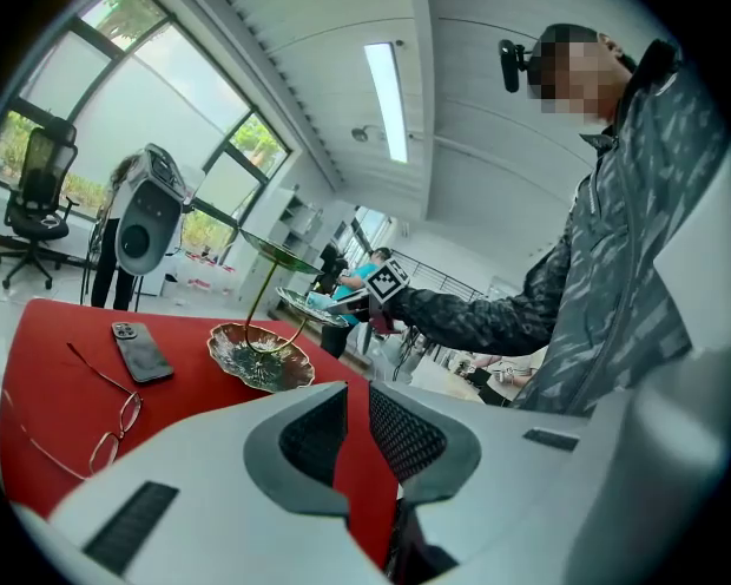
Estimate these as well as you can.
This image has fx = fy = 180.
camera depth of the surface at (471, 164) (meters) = 1.60
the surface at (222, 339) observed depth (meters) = 0.32
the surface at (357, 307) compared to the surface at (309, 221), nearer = surface at (357, 307)
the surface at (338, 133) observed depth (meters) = 2.07
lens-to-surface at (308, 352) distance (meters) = 0.61
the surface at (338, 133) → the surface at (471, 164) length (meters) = 1.85
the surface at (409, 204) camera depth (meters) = 3.01
